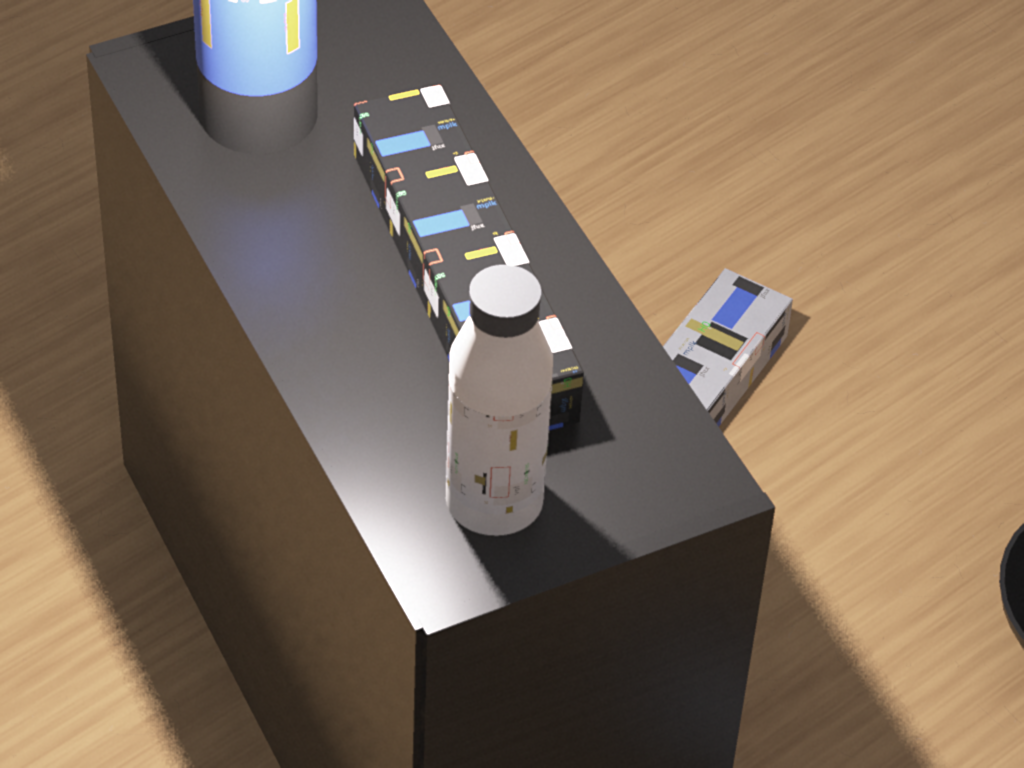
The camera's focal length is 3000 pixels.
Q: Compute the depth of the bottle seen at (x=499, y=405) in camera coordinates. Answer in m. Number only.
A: 1.28
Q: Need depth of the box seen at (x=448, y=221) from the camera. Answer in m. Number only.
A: 1.43
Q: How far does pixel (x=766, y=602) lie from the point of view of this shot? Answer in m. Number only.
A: 1.74
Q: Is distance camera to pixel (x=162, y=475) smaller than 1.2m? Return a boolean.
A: False
